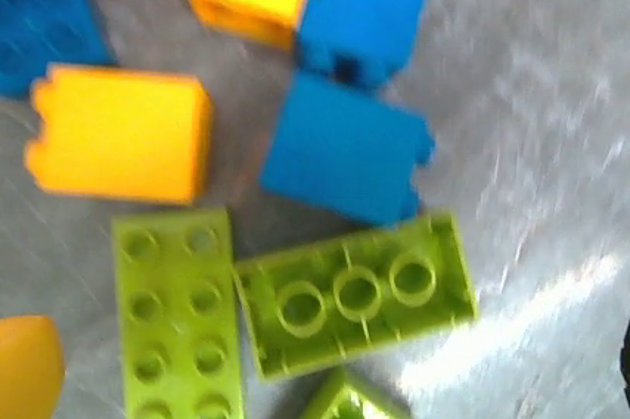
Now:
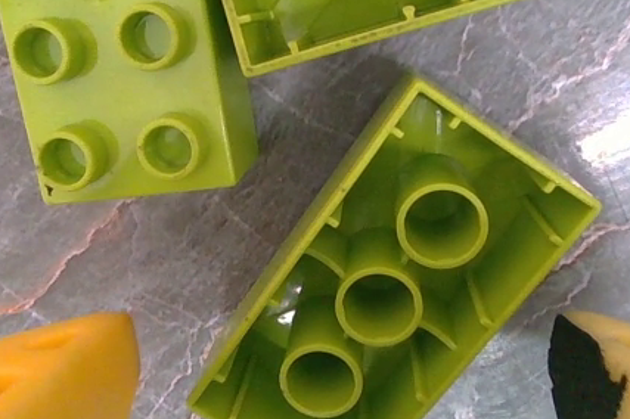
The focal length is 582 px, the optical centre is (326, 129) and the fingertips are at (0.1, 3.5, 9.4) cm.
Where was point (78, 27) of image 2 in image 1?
[169, 354]
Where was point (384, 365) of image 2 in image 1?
out of view
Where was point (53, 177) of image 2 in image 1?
out of view
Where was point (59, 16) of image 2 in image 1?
[159, 347]
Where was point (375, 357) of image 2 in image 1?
out of view
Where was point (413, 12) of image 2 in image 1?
[344, 350]
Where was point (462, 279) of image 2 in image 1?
out of view
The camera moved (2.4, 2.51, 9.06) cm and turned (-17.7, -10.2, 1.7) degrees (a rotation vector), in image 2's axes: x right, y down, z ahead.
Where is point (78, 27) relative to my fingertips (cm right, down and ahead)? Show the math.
Same point in image 1: (169, 354)
Lens distortion: small
Corrected for the turn = (169, 354) rotated by (17.7, 10.2, -1.7) degrees = (287, 163)
Parallax in x = 287 - 78 = 209 px
Pixels from centre = 287 - 326 = -39 px
Depth = (focal length * move right - pixels from centre * move ahead) / parallax = (582 * 2.4 - (-39) * 9.06) / 209 = (1396.8 - (-353.34)) / 209 = 1750.14 / 209 = 8.4 cm
Right of the camera = (x - centre x) * depth / focal length = (78 - 326) * 8.4 / 582 = -3.6 cm
Down from the camera = (y - centre y) * depth / focal length = (27 - 129) * 8.4 / 582 = -1.5 cm
Offset = (right, down, depth) - fingertips = (-3.6, -1.5, 8.4) - (0.1, 3.5, 9.4) = (-3.7, -5.0, -1.0) cm
Between the fingers? no
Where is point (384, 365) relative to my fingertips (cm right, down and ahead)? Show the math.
Same point in image 1: out of view, so can't triangulate
Estimated depth ≈ 10.5 cm
Right of the camera = (x - centre x) * depth / focal length = (384 - 326) * 10.5 / 582 = 1.0 cm
Down from the camera = (y - centre y) * depth / focal length = (365 - 129) * 10.5 / 582 = 4.3 cm
Offset = (right, down, depth) - fingertips = (1.0, 4.3, 10.5) - (0.1, 3.5, 9.4) = (0.9, 0.8, 1.1) cm
Between the fingers? maybe
